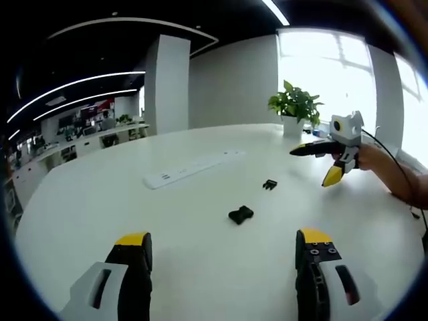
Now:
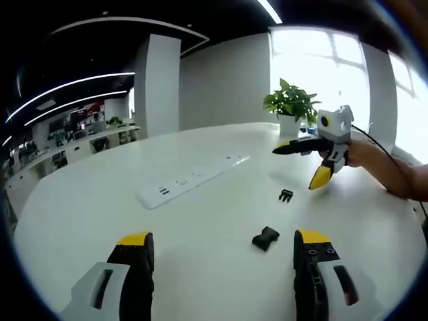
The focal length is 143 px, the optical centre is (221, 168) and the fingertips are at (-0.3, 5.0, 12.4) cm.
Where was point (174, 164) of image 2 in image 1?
[178, 156]
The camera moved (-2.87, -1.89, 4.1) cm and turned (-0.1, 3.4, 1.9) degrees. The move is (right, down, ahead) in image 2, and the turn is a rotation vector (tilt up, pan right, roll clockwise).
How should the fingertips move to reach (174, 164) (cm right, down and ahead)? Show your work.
Match in image 1: (178, 156)
Lens distortion: small
With the camera's turn undone = (178, 156) rotated by (0.1, -3.4, -1.9) degrees = (168, 157)
Parallax in y = 157 - 164 = -7 px, too small to triangulate
Depth ~ 34.5 cm
Right of the camera ~ -11.6 cm
Down from the camera ~ -1.0 cm
Offset = (right, down, depth) - fingertips = (-11.6, -1.0, 34.5) - (-0.3, 5.0, 12.4) = (-11.3, -6.0, 22.1) cm
Between the fingers? no
